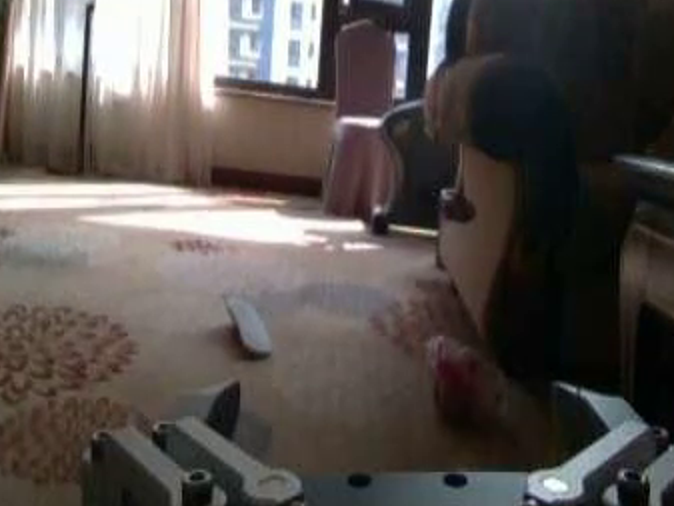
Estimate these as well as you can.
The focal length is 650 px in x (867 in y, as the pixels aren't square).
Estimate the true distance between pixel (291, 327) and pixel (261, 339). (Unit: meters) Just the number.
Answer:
0.196
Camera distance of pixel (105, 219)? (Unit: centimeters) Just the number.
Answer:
304.1
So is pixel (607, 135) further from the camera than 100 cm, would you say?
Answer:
Yep
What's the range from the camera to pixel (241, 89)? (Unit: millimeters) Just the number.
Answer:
4283
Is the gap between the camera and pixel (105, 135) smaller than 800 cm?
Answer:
Yep
